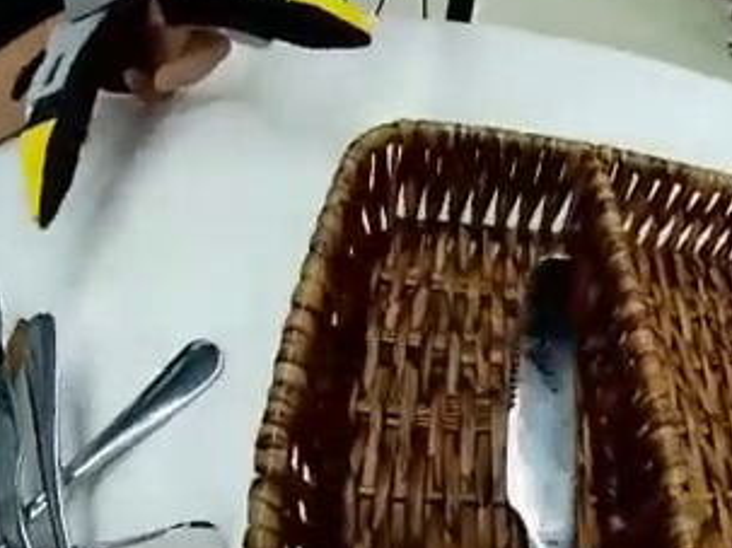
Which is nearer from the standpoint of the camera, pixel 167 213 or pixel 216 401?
pixel 216 401

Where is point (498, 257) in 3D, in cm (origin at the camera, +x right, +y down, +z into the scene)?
(5.6, -0.7, 21.0)

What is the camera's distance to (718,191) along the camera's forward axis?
7.71 inches

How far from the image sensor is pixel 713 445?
14.7 cm

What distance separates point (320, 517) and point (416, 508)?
30 mm

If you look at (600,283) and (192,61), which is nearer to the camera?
(600,283)

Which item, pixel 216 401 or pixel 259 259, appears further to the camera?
pixel 259 259

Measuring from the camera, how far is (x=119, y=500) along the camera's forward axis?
13.6 cm

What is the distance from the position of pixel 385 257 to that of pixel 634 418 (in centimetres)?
11.5

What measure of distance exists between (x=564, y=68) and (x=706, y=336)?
0.890ft

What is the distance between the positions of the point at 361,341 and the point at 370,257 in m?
0.038

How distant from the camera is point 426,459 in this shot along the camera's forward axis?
0.152 metres

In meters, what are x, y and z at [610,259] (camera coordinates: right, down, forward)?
(0.083, -0.007, 0.163)

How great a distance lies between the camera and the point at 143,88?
23.9 cm

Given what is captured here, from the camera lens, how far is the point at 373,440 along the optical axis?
0.156 m

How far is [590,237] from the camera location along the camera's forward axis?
18.1 cm

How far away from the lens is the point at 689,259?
0.211 meters
